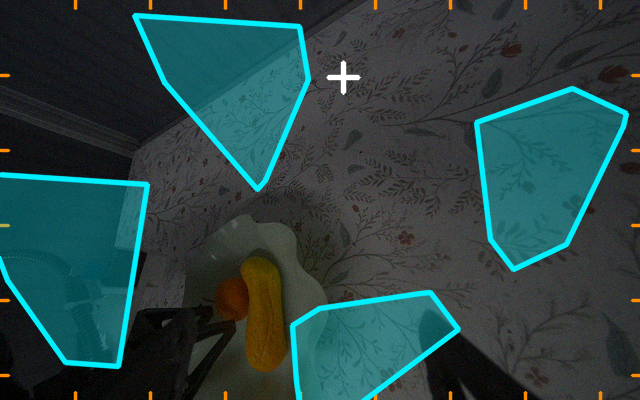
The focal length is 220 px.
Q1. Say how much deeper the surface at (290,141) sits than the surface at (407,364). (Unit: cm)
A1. Measured from the camera, the surface at (290,141) sits behind the surface at (407,364) by 14.6 cm.

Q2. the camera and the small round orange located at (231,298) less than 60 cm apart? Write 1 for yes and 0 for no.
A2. 1

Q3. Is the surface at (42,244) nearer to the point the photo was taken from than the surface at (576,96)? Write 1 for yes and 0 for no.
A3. 0

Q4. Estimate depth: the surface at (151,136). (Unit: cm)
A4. The estimated depth of the surface at (151,136) from the camera is 66.1 cm.

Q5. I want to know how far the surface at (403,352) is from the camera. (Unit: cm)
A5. The camera is separated from the surface at (403,352) by 21.2 cm.

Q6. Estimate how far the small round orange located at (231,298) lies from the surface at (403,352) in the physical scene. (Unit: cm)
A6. The distance from the surface at (403,352) to the small round orange located at (231,298) is 20.1 cm.

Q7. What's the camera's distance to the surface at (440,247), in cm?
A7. The surface at (440,247) sits 21.6 cm from the camera.

